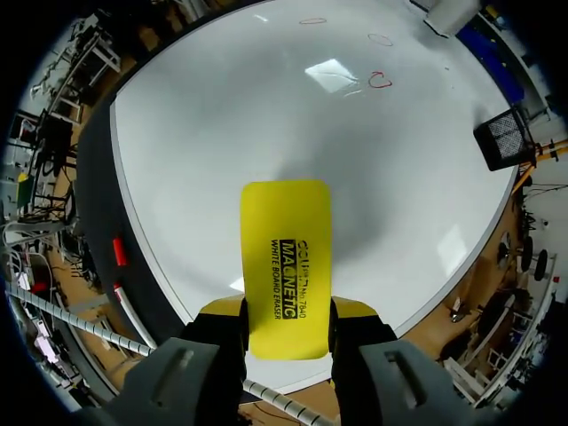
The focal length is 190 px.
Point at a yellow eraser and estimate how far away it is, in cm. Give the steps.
Pixel: (285, 215)
Opposite edges: (243, 269), (330, 269)
Span in pixels = 330 - 243 = 87 px
Physical span ~ 4.3 cm
Depth = focal length * physical span / span in pixels = 190 * 4.3 / 87 = 9.4 cm
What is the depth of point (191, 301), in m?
0.172
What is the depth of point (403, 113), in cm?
16.5
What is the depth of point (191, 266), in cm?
17.3
